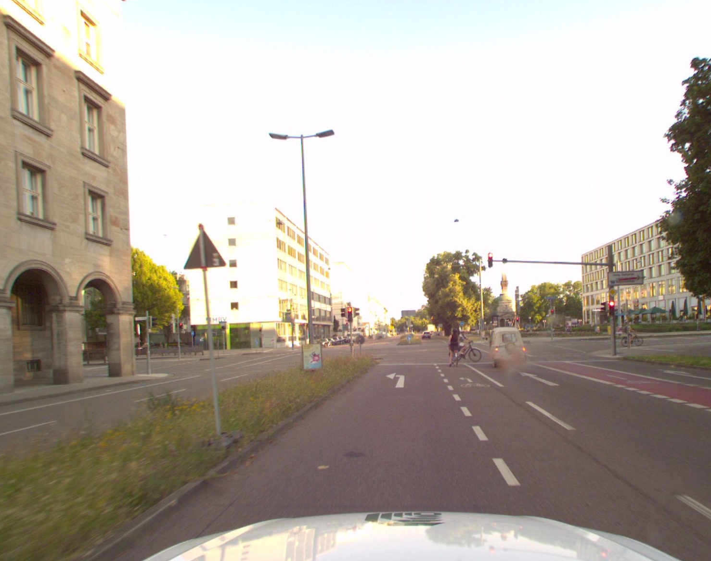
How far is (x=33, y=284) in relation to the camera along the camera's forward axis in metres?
24.3

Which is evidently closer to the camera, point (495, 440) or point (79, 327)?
point (495, 440)

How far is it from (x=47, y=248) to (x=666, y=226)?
2941 cm

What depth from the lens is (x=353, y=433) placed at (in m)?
6.95

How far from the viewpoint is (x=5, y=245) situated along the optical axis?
1862 cm

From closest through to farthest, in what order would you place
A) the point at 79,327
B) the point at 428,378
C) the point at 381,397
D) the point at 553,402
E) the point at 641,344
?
1. the point at 553,402
2. the point at 381,397
3. the point at 428,378
4. the point at 79,327
5. the point at 641,344

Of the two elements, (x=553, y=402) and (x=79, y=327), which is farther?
(x=79, y=327)

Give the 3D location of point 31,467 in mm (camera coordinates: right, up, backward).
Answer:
(-3346, -1941, -5010)

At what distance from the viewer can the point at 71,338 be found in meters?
21.3

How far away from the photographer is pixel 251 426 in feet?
20.9

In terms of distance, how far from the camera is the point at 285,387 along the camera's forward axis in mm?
10858

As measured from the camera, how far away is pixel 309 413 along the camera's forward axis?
29.0ft

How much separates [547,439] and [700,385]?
815 cm

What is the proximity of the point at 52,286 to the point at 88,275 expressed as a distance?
197 centimetres

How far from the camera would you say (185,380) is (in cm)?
2141

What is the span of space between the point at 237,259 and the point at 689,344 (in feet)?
204

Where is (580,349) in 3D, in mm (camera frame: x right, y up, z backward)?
(15733, -4741, -30773)

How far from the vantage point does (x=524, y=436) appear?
637 centimetres

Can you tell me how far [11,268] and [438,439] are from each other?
18.7 m

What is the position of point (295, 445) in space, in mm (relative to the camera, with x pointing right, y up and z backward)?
(-805, -2269, -6354)

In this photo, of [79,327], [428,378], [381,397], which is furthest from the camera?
[79,327]

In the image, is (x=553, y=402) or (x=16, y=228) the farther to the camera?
(x=16, y=228)

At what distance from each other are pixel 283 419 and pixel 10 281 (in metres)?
16.0
